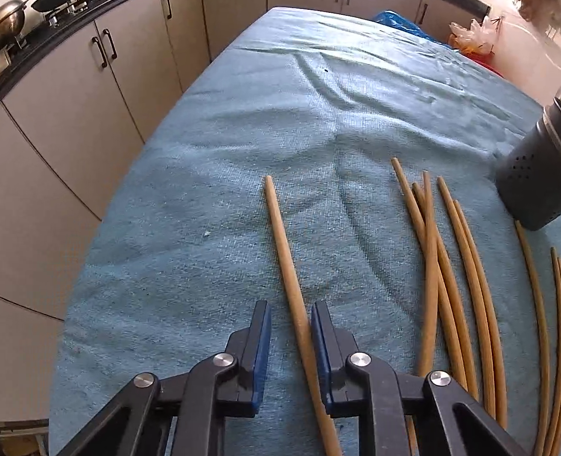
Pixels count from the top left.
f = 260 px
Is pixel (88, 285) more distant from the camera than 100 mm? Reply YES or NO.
YES
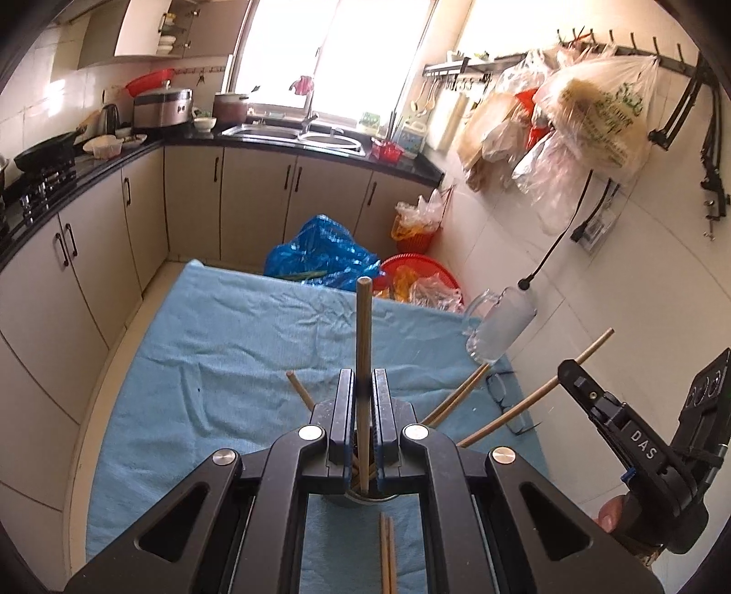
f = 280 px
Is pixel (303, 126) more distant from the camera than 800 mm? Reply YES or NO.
YES
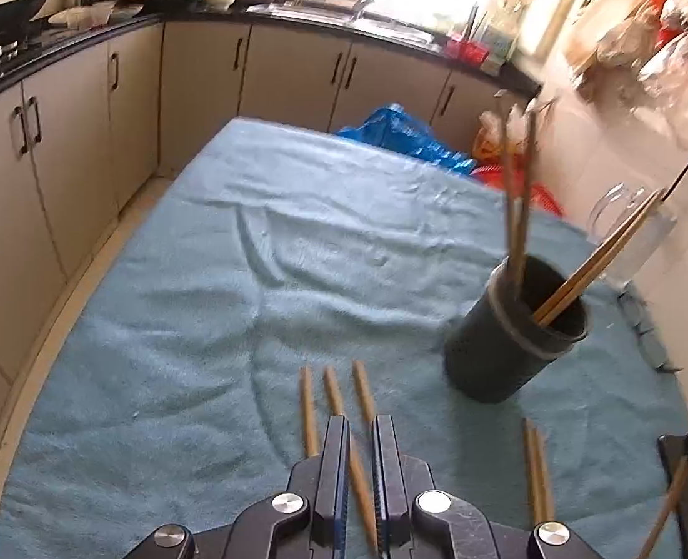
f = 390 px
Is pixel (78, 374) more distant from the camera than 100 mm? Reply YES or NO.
YES
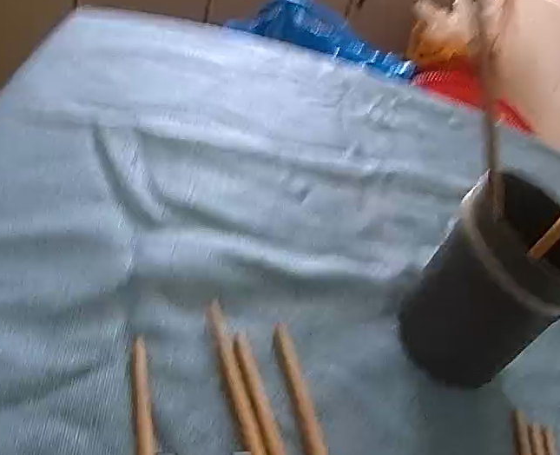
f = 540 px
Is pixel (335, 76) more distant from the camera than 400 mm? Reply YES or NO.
YES
